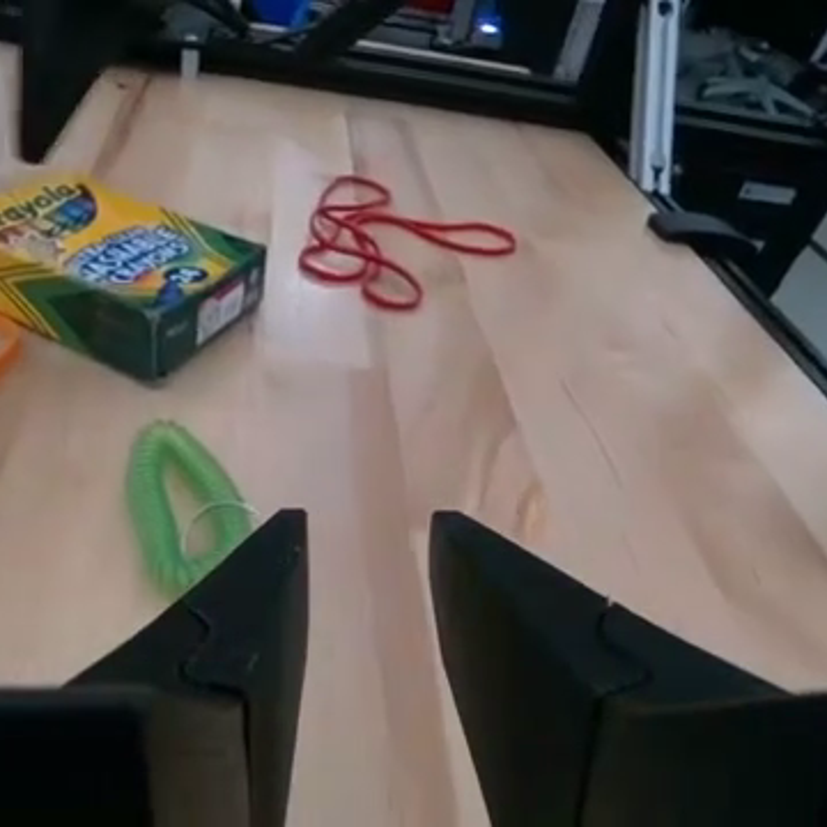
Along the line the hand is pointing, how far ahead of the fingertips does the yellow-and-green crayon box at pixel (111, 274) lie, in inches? Estimated 6.1 in.
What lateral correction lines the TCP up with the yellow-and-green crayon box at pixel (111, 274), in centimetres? From here, 7.6 cm to the left.
